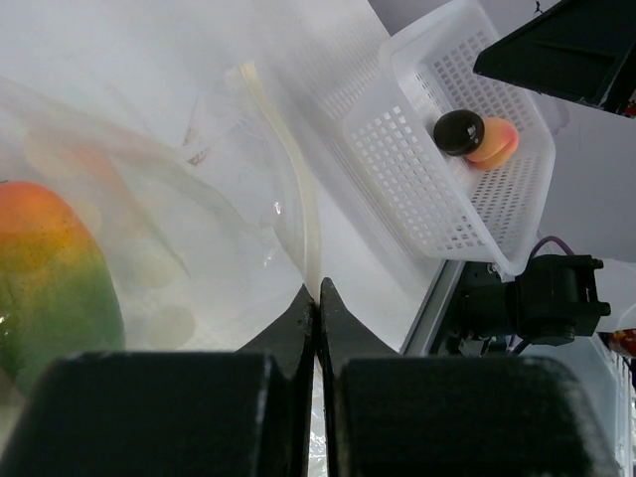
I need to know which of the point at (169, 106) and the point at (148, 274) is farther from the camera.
the point at (169, 106)
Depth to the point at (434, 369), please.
Somewhere near 3.4 cm.
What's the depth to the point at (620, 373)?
81.6 cm or so.
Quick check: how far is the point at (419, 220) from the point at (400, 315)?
I'd say 10.8 cm.
